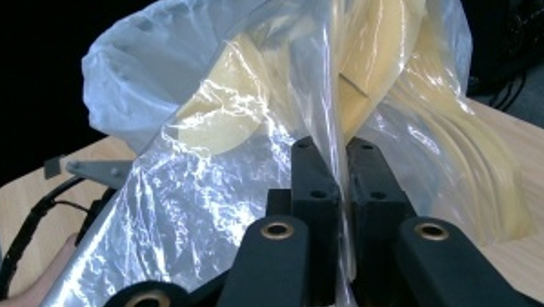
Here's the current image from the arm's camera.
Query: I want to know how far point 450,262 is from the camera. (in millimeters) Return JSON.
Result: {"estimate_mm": 61}
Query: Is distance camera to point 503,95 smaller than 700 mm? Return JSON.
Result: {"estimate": false}
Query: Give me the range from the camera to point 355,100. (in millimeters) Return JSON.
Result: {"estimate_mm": 131}
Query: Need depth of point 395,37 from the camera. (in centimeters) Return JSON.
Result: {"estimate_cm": 13.7}
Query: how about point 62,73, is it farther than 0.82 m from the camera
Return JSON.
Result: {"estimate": true}
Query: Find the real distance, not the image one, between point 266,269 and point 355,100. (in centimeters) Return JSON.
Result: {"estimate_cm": 8.3}
